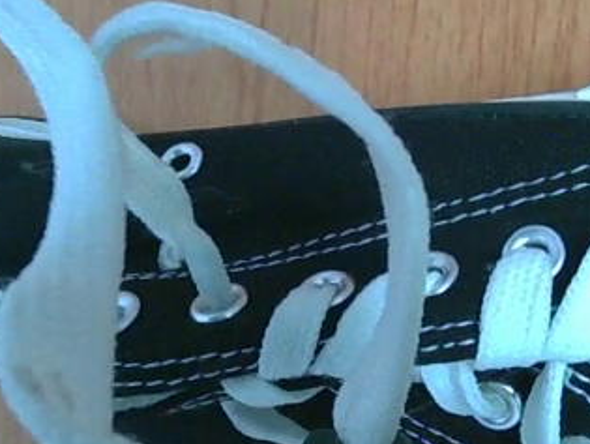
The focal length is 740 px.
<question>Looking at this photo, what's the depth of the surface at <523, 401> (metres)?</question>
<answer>About 0.112 m.</answer>
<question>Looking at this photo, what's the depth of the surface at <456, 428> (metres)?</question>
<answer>About 0.121 m.</answer>
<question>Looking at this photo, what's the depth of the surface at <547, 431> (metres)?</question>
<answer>About 0.107 m.</answer>
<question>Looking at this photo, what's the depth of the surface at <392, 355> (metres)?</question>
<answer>About 0.094 m.</answer>
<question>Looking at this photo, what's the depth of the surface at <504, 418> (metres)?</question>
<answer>About 0.115 m.</answer>
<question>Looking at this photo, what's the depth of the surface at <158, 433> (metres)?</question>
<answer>About 0.120 m.</answer>
